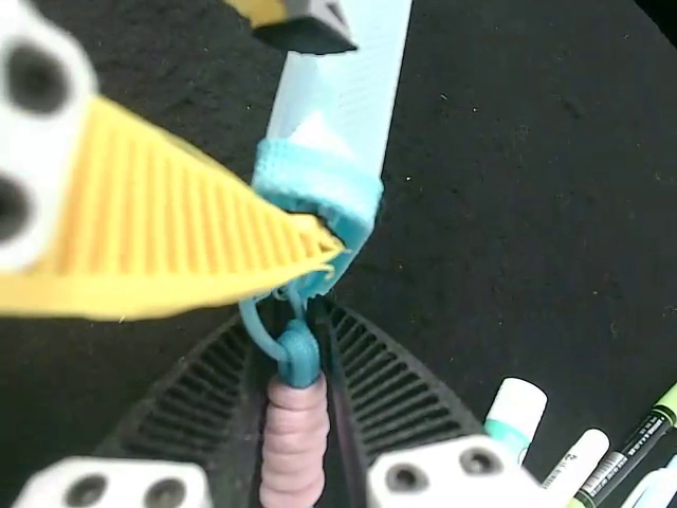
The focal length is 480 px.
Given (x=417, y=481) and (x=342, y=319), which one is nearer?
(x=417, y=481)

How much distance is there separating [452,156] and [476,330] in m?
0.096

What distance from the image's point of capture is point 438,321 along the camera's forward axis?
231mm

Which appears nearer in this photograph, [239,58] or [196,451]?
[196,451]

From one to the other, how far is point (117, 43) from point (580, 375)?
10.96 inches

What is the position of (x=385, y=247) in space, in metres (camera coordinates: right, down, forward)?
(0.026, -0.002, 0.235)

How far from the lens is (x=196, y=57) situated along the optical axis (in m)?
0.236

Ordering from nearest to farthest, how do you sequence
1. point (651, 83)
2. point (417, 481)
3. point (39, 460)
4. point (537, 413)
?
1. point (417, 481)
2. point (39, 460)
3. point (537, 413)
4. point (651, 83)

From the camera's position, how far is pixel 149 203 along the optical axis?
0.068 meters

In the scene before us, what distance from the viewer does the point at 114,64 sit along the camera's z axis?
0.731 feet

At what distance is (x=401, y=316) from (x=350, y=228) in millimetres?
113

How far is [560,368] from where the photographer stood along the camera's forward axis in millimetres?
243

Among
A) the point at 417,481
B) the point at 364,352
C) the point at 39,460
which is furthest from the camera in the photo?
the point at 39,460

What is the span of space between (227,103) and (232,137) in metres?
0.019

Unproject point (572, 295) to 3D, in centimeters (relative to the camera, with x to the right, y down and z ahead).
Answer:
(13.0, 2.4, 26.0)

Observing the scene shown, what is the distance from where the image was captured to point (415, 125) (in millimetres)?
264

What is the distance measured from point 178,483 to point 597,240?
0.895 feet

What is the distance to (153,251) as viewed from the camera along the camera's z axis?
6.7 centimetres

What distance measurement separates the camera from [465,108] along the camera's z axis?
27.9cm

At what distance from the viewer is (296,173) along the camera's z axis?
0.381 ft

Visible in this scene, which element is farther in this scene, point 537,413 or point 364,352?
point 537,413

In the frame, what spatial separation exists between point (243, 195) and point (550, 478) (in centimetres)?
21.1

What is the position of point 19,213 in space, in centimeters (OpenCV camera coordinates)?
(-3.1, -0.4, 4.7)
